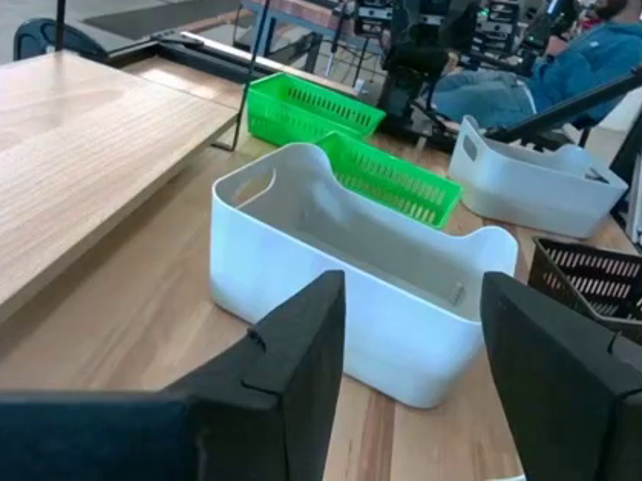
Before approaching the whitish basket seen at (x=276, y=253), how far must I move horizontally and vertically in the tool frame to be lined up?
left: 7.1 centimeters / down: 7.0 centimeters
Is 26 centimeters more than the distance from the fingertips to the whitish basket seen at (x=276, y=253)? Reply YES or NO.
YES
